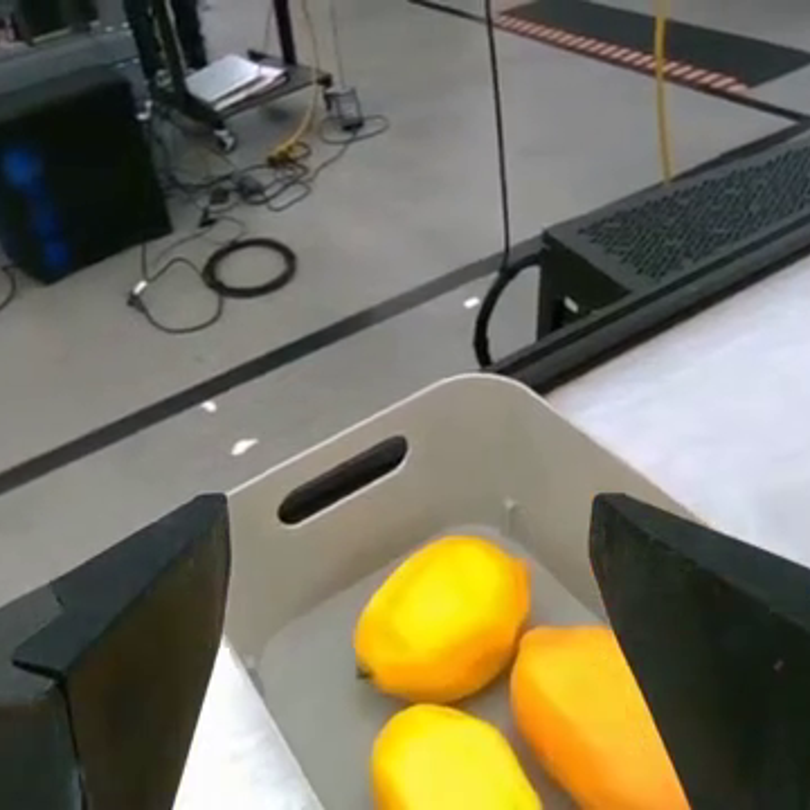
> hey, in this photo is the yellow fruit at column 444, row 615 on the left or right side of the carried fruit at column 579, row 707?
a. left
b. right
a
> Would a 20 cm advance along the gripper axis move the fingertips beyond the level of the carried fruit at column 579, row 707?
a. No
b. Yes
b
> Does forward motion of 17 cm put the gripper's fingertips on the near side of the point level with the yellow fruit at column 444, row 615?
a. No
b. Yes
a
